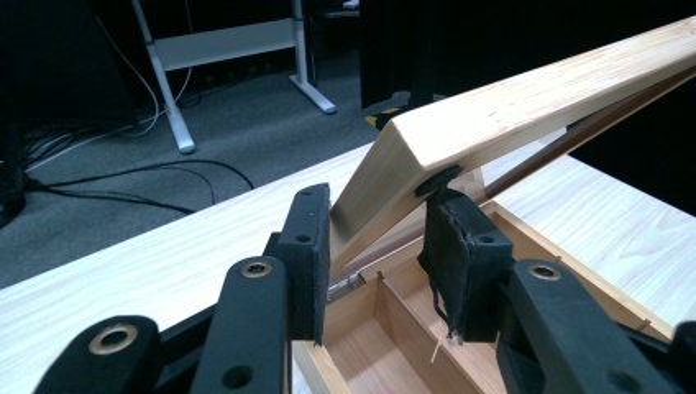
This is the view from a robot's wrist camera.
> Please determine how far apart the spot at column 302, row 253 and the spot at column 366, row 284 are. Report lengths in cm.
~22.2 cm
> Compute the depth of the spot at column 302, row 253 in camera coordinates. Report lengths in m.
~0.076 m
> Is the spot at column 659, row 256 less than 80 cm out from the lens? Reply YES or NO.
YES
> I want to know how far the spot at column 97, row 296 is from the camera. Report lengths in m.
~0.355 m
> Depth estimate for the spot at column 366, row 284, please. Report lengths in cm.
~28.8 cm
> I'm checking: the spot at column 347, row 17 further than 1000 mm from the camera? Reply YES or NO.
YES
